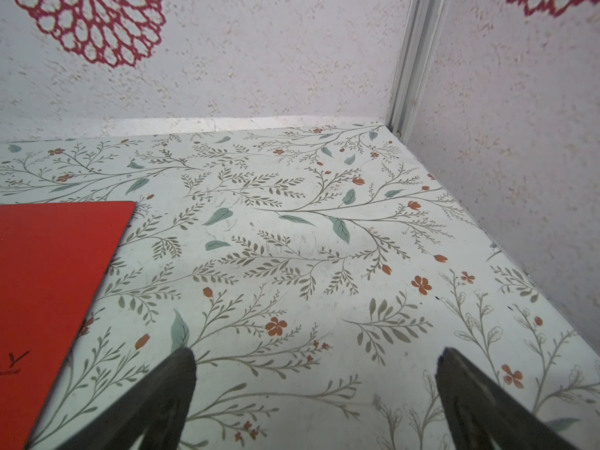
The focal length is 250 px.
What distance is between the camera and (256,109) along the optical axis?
445 millimetres

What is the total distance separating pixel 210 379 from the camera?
0.167 m

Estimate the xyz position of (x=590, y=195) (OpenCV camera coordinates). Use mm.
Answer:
(257, -25, 202)

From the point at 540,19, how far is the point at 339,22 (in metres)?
0.254

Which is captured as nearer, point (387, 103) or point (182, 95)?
point (182, 95)

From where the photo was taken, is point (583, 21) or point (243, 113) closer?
point (583, 21)

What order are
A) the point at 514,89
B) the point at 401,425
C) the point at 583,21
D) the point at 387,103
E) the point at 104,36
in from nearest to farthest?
1. the point at 401,425
2. the point at 583,21
3. the point at 514,89
4. the point at 104,36
5. the point at 387,103

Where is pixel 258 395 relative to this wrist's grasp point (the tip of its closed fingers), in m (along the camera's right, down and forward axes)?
(-0.031, 0.050, 0.064)

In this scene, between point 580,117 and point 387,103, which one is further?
point 387,103

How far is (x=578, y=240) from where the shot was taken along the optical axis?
215mm

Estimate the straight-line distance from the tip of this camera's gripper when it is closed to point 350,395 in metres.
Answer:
0.085

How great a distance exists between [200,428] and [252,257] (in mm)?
117

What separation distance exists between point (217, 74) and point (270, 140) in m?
0.134

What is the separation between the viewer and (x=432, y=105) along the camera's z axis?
0.395 metres

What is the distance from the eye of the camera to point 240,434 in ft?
0.483

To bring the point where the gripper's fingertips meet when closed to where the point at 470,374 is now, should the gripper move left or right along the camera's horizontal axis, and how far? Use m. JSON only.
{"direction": "right", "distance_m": 0.046}

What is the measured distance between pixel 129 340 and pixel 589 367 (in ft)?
1.053

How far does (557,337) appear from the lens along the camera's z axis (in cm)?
17.6

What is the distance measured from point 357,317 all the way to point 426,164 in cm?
33.7

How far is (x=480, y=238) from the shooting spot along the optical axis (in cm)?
24.6

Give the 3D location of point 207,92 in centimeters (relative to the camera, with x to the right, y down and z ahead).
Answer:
(-14.9, -20.3, 41.9)

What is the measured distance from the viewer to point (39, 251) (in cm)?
23.9

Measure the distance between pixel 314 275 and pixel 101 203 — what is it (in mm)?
242

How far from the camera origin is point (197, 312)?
198 millimetres

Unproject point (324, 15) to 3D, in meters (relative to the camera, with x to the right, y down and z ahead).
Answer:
(0.038, -0.295, 0.371)

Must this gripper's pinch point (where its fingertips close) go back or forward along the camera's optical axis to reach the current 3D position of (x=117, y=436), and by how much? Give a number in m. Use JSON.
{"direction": "back", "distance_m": 0.031}

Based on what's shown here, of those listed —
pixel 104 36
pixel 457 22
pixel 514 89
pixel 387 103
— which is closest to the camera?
pixel 514 89
